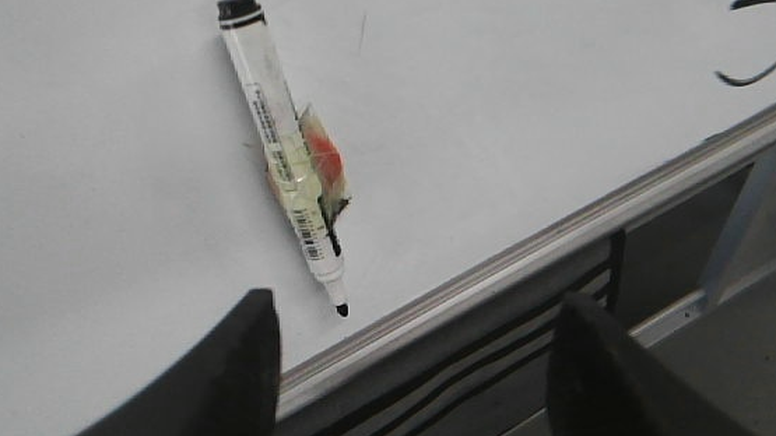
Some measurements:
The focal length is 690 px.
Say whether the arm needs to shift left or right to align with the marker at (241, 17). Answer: I'd say left.
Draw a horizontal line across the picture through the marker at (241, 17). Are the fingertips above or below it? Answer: The fingertips appear below the marker at (241, 17) in the picture.
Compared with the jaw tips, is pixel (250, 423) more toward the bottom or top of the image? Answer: Pixel (250, 423) is nearer the bottom of the image than the jaw tips.
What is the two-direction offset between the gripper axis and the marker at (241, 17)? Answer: Go 5.7 centimeters left and 3.0 centimeters up.
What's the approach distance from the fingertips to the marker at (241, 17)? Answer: That'd be 13.5 centimeters.
